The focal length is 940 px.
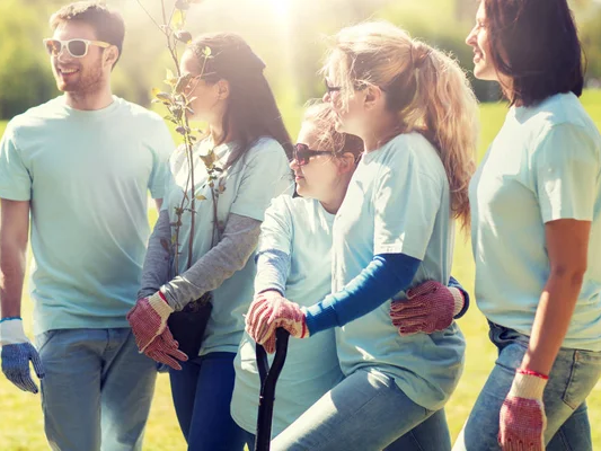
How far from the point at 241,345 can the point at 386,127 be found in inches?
35.6

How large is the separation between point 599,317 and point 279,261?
98 centimetres

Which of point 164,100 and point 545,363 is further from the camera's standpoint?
point 164,100

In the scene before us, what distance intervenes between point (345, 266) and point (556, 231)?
2.14 feet

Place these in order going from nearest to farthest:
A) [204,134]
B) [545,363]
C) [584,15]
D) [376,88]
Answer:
1. [545,363]
2. [376,88]
3. [204,134]
4. [584,15]

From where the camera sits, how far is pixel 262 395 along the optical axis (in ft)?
8.56

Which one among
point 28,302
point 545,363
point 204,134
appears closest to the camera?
point 545,363

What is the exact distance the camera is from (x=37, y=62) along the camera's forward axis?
39193 mm

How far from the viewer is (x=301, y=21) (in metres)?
46.8

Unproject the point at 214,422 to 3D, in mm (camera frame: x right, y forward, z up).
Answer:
(-299, 3292, -686)

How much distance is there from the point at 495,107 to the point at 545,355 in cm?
3765

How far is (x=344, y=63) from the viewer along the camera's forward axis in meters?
2.75

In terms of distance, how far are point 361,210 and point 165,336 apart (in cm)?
101

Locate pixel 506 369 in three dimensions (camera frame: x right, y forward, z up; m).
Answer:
(0.53, 2.43, -0.37)

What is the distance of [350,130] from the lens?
109 inches

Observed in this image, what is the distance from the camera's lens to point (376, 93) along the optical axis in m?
2.72

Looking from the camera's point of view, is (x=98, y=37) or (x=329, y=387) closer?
(x=329, y=387)

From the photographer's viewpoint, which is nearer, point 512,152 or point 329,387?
point 512,152

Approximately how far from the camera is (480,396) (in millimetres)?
2492

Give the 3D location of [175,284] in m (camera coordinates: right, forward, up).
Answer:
(-0.43, 3.27, -0.20)

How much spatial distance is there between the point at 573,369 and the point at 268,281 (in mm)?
917

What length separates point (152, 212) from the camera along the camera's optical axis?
56.3 ft

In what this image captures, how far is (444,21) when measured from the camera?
164 ft
